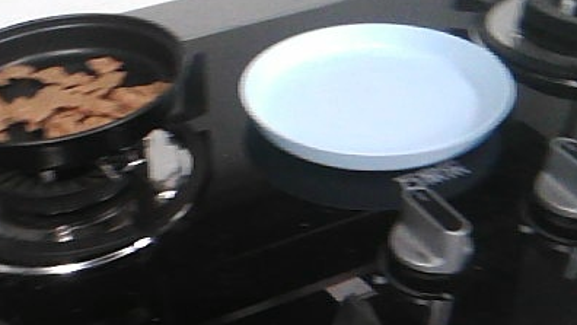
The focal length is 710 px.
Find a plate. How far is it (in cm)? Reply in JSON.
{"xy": [350, 95], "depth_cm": 53.4}
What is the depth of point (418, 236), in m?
0.380
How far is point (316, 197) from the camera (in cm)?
45.4
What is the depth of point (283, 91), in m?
0.541
